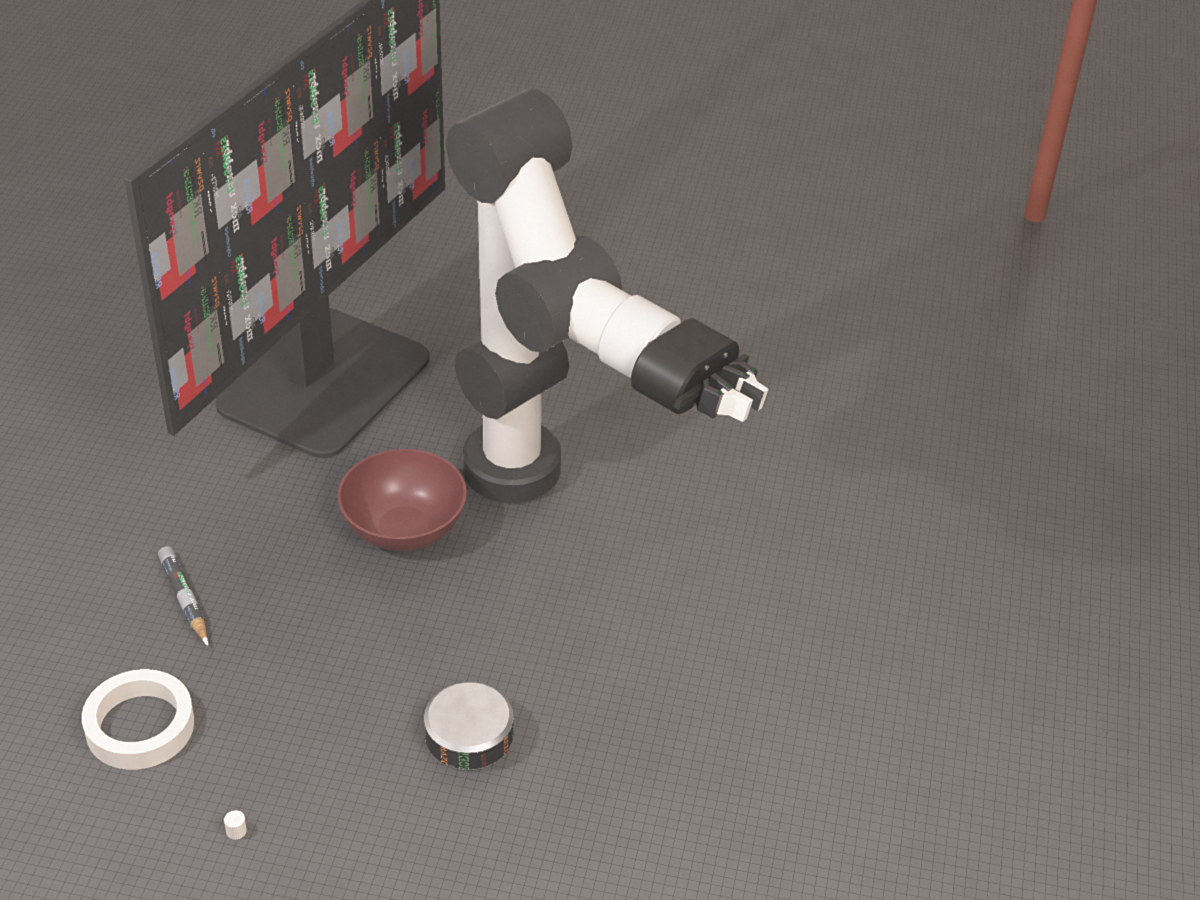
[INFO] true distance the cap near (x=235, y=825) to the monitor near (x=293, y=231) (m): 0.64
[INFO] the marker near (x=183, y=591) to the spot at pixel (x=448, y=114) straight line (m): 0.94
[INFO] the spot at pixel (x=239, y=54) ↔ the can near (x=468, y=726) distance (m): 1.30
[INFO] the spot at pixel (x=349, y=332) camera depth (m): 2.23
